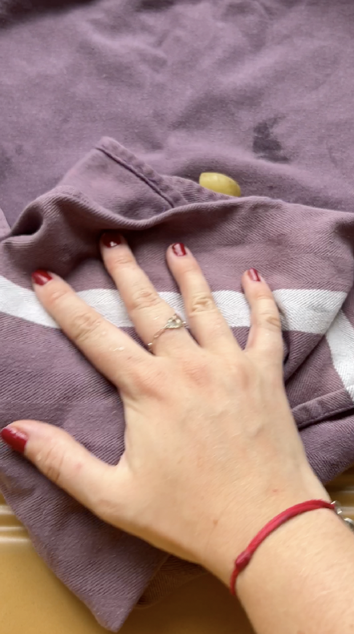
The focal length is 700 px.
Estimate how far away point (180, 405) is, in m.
0.32
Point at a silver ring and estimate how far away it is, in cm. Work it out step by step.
Location: (168, 326)
Opposite edges: (148, 344), (181, 317)
Span in pixels = √((181 − 148)² + (344 − 317)²) = 43 px
Actual span ≈ 2.1 cm
Distance from the camera = focal length × actual span ÷ span in pixels = 700 × 2.1 ÷ 43 = 34.2 cm
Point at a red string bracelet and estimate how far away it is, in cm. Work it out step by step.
Location: (270, 529)
Opposite edges: (230, 579), (323, 499)
Span in pixels = √((323 − 230)² + (579 − 499)²) = 123 px
Actual span ≈ 5.2 cm
Distance from the camera = focal length × actual span ÷ span in pixels = 700 × 5.2 ÷ 123 = 29.6 cm
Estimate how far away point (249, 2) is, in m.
0.47
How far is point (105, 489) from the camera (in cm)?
30.8
